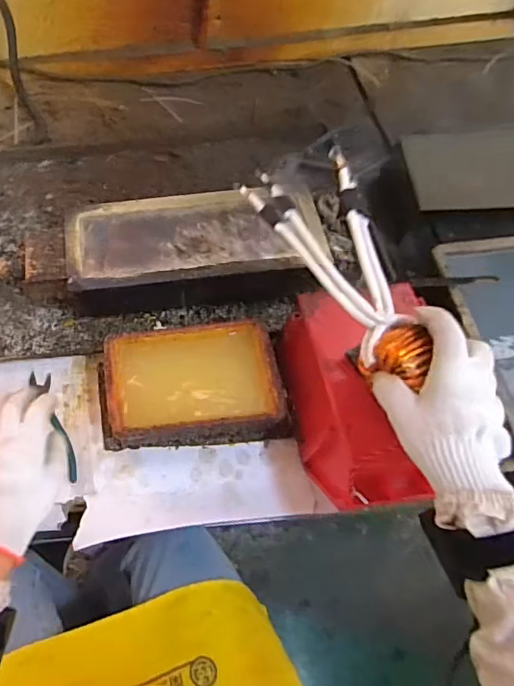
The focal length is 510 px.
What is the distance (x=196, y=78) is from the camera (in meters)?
1.023

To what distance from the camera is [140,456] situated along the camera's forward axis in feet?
1.975

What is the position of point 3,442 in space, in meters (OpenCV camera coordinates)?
(-0.237, 0.093, 0.417)

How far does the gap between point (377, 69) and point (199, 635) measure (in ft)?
3.396

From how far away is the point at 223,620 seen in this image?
57.0cm

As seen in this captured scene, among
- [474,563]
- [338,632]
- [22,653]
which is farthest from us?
[338,632]

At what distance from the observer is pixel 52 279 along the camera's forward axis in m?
0.618

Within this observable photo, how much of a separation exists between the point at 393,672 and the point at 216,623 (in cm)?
94.8

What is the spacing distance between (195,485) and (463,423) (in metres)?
0.298

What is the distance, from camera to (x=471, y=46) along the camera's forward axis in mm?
1169

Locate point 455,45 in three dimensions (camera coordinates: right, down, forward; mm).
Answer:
(359, -595, 1151)

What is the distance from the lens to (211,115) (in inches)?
37.97

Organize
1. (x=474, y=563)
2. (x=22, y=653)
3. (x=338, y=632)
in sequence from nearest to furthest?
(x=474, y=563)
(x=22, y=653)
(x=338, y=632)

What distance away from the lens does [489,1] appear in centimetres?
111.1

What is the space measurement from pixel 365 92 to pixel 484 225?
350mm

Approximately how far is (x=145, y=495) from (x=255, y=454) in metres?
0.142

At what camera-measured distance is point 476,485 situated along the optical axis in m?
0.422

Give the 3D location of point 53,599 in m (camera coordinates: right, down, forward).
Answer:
(-0.271, 0.333, 0.602)

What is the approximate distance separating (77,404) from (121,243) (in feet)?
0.727

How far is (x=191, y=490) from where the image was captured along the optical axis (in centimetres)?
59.5

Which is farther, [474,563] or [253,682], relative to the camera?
[253,682]

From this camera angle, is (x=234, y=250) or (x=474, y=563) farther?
(x=234, y=250)
